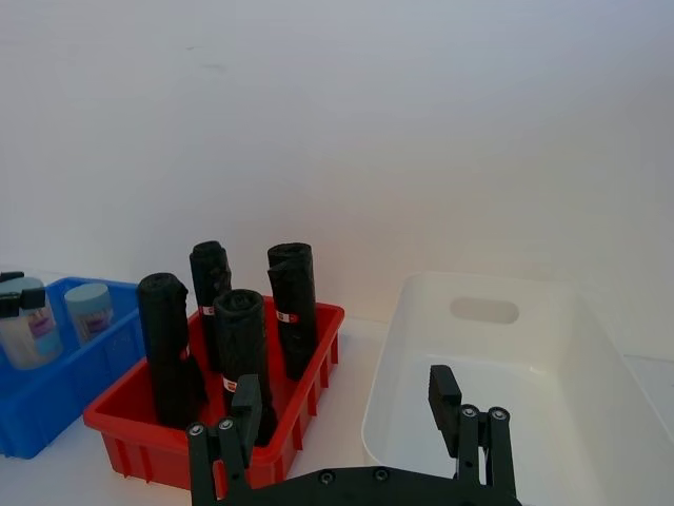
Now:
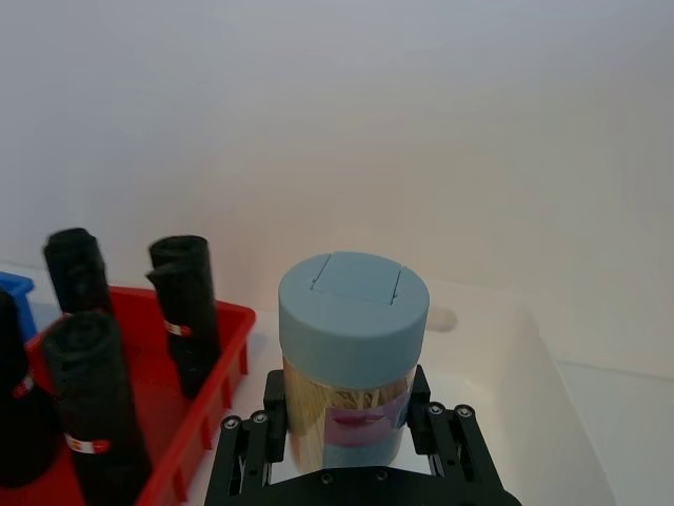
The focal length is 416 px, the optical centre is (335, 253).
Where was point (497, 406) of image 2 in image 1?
[562, 386]
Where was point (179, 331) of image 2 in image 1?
[288, 319]
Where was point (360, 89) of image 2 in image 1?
[423, 124]
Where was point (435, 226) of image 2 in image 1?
[493, 233]
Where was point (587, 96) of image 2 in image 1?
[617, 114]
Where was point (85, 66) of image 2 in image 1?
[208, 125]
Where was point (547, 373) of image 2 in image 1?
[600, 342]
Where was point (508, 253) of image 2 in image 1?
[561, 254]
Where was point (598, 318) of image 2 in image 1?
[655, 311]
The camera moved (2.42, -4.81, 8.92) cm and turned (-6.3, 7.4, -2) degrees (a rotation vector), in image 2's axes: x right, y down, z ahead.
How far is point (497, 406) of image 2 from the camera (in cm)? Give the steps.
Same point in image 1: (562, 386)
Lens distortion: small
Corrected for the turn = (562, 386) rotated by (6.3, -7.4, 2) degrees = (488, 337)
Parallax in y = 337 - 406 = -69 px
Pixels from centre = 337 - 253 = 84 px
Depth = (focal length × move down - pixels from centre × move ahead) / parallax = (416 × (-4.81) - 84 × 8.92) / (-69) = (-2000.96 - 749.28) / (-69) = -2750.24 / (-69) = 39.9 cm
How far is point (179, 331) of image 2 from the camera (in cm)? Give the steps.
Same point in image 1: (288, 319)
Lens distortion: small
Corrected for the turn = (288, 319) rotated by (6.3, -7.4, 2) degrees = (232, 271)
Parallax in y = 271 - 331 = -60 px
Pixels from centre = 271 - 253 = 18 px
Depth = (focal length × move down - pixels from centre × move ahead) / parallax = (416 × (-4.81) - 18 × 8.92) / (-60) = (-2000.96 - 160.56) / (-60) = -2161.52 / (-60) = 36.0 cm
